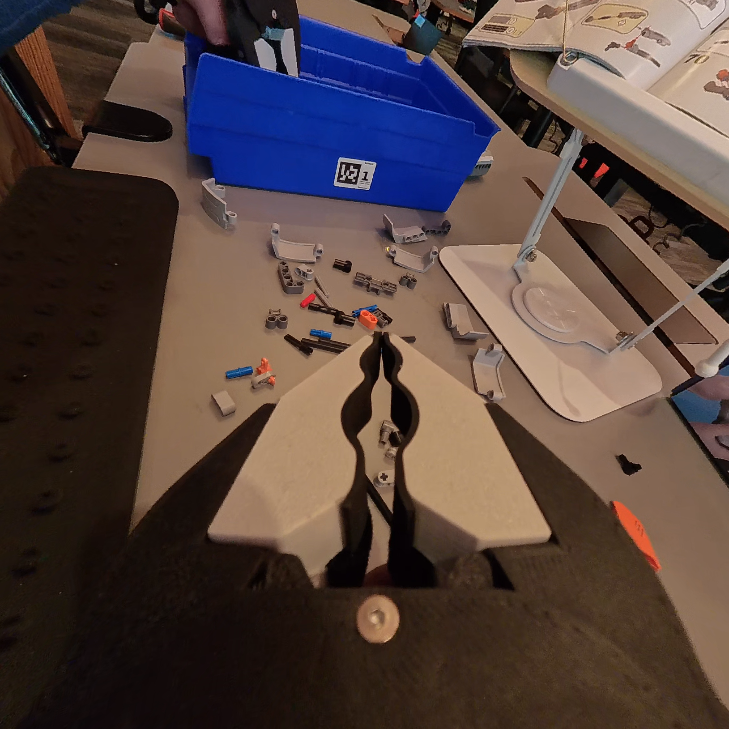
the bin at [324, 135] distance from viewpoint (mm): 338
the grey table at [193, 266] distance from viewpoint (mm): 283
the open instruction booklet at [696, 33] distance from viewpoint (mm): 218
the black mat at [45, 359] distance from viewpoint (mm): 189
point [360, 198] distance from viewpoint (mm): 403
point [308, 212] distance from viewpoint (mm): 370
